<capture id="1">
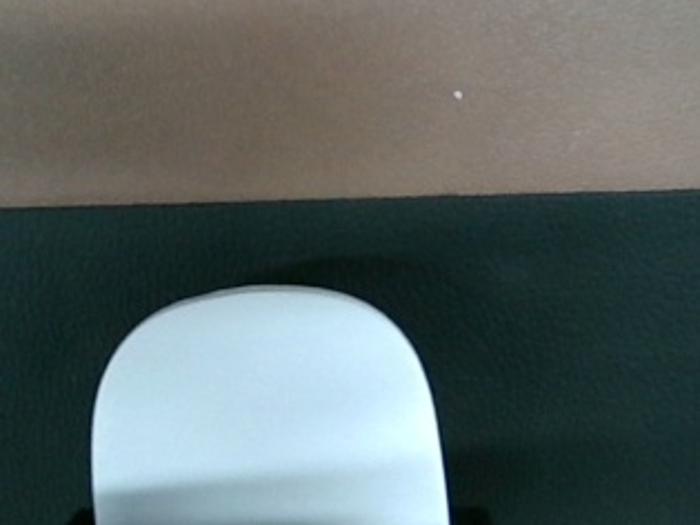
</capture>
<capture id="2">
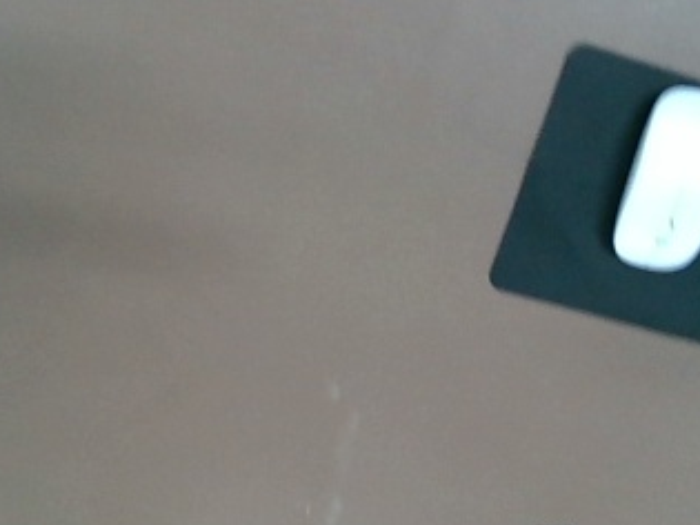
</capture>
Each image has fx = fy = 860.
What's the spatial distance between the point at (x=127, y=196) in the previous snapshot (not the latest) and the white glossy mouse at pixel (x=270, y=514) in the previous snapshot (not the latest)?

Approximately 6.2 cm

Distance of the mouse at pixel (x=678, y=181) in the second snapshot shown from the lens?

Approximately 51.9 cm

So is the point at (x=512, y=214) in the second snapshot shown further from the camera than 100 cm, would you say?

No

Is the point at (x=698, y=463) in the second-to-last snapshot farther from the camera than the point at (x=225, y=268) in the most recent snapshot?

No

